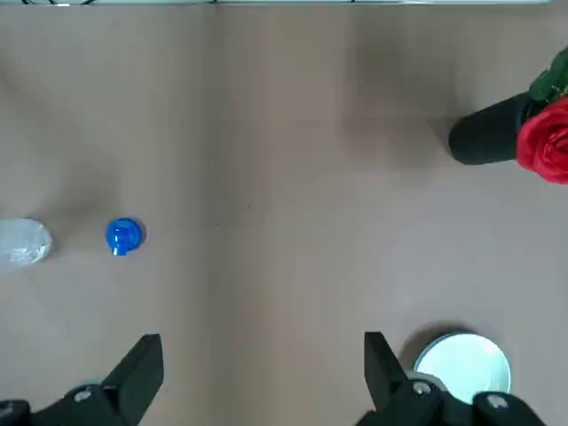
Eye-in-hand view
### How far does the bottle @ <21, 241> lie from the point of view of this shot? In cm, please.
57.8 cm

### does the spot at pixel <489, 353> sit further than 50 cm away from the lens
yes

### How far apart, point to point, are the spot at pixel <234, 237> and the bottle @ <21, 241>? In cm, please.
35.9 cm

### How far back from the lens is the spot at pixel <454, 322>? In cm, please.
68.3 cm

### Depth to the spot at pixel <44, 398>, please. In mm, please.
657 mm

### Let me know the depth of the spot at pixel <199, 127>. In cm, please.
64.6 cm

